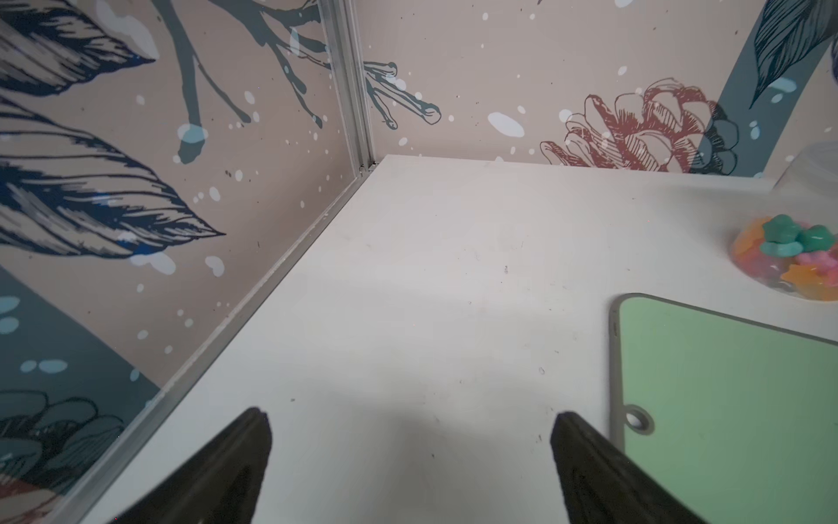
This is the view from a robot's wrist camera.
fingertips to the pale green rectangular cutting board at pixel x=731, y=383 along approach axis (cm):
9
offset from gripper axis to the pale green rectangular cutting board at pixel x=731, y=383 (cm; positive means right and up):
[22, -8]
